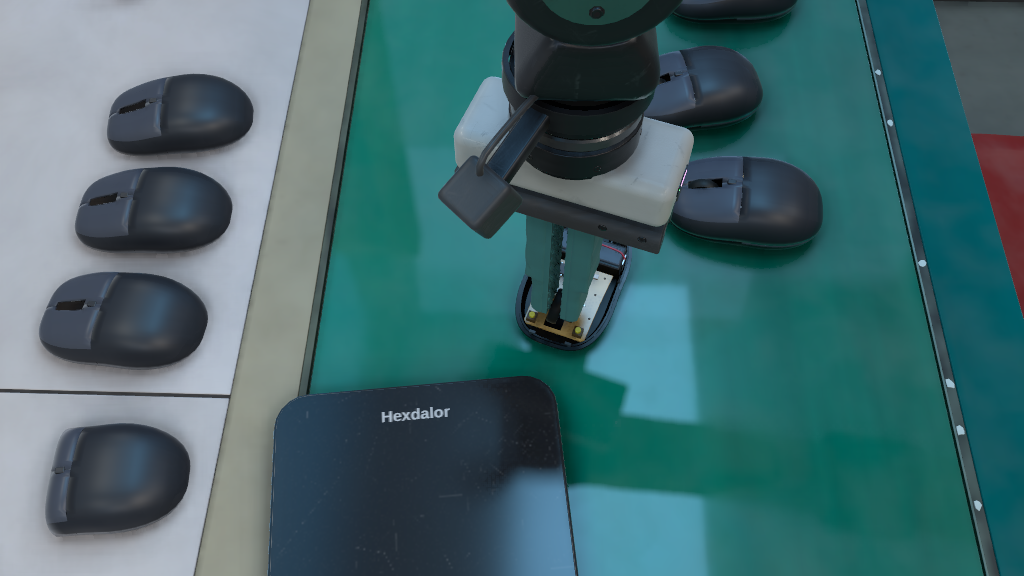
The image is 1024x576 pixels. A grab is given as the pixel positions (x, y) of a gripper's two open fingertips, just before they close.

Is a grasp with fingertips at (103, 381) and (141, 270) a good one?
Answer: Yes

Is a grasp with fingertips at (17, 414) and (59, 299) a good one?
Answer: No

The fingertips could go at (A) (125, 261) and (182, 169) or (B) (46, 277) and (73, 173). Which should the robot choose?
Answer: A

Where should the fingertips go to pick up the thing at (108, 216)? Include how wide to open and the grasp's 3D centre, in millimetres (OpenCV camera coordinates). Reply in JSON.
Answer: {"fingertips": [[117, 266], [189, 167]], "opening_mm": 89, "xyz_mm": [-247, -50, 612]}

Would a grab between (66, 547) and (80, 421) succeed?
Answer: Yes

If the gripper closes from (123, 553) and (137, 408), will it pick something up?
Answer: Yes

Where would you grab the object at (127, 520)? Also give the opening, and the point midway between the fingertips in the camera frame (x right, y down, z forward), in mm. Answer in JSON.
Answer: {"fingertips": [[44, 482], [198, 476]], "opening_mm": 90, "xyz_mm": [-230, 113, 520]}

